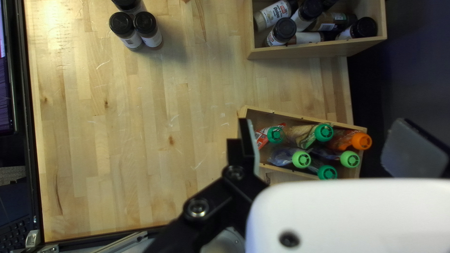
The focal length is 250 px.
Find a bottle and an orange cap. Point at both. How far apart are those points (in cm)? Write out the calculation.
Bottle: pixel (121, 22), depth: about 47.8 cm
Orange cap: pixel (361, 140), depth: about 45.0 cm
Offset across the image: about 50.6 cm
Depth offset = 47.8 - 45.0 = 2.8 cm
Distance = sqrt(offset across the image^2 + depth offset^2) = sqrt(50.6^2 + 2.8^2) = 50.7 cm
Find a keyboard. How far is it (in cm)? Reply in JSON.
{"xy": [14, 230], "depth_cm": 55.8}
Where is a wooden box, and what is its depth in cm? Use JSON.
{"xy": [264, 117], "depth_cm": 60.5}
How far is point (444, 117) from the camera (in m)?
0.559
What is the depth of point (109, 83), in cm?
58.0
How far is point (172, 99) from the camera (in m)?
0.592
